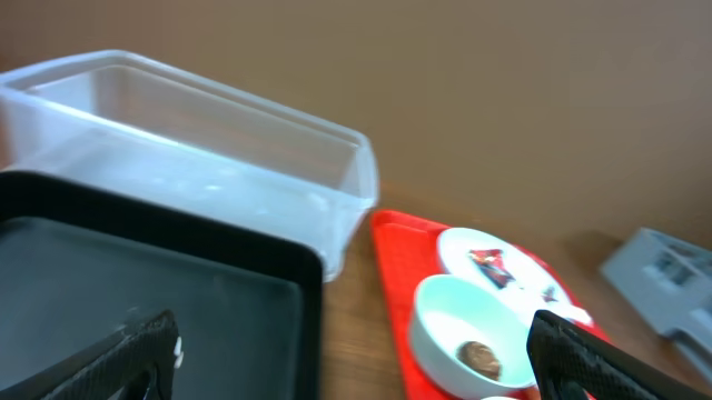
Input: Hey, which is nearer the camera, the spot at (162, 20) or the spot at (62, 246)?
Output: The spot at (62, 246) is nearer the lens.
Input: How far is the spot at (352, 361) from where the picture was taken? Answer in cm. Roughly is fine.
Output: The camera is 30cm from the spot at (352, 361).
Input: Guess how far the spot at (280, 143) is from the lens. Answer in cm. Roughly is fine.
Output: Roughly 46cm from the viewpoint.
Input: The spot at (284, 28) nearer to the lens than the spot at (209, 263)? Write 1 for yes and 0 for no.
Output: 0
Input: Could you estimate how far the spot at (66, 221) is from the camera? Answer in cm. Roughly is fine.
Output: Estimated at 30cm.
